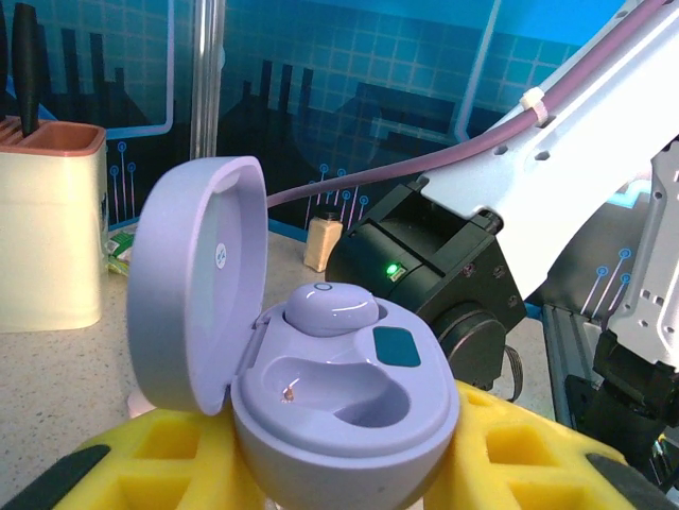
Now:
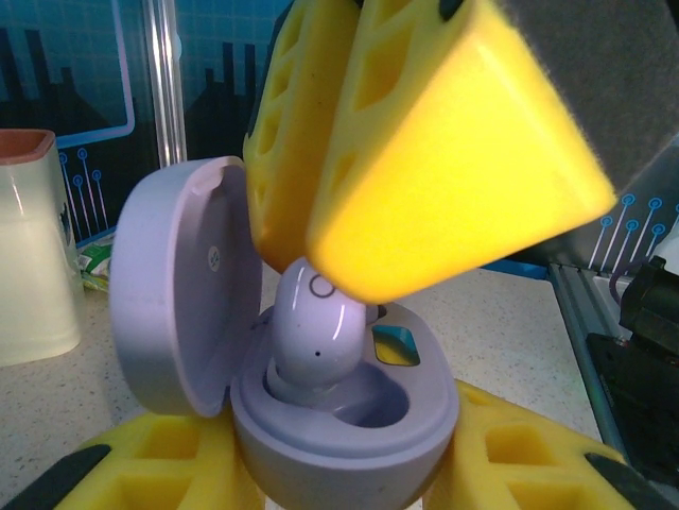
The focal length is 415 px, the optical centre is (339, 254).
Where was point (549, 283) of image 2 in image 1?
[540, 322]
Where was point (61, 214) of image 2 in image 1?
[101, 202]
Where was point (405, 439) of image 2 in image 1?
moved
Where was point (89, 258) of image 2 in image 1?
[117, 244]
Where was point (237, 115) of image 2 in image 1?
[267, 127]
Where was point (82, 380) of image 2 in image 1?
[99, 353]
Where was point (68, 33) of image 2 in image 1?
[126, 38]
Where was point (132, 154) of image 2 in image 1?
[165, 151]
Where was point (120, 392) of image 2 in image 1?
[131, 368]
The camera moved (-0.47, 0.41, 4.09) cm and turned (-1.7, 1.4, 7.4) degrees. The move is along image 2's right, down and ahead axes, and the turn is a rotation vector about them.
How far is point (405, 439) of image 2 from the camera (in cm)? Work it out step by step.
In image 1: it moved, so can't triangulate
Depth by eye: about 6.6 cm
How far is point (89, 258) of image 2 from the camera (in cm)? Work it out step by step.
In image 1: (117, 244)
Lens distortion: small
Corrected for the turn = (117, 244) rotated by (1.7, -1.4, -7.4) degrees = (104, 261)
Disparity in x = 104 - 89 = 15 px
Pixels from centre = 104 - 339 = -235 px
Depth = (focal length * move right - pixels from centre * move ahead) / disparity = (415 * (-0.47) - (-235) * 4.09) / 15 = (-195.05 - (-961.15)) / 15 = 766.1 / 15 = 51.1 cm
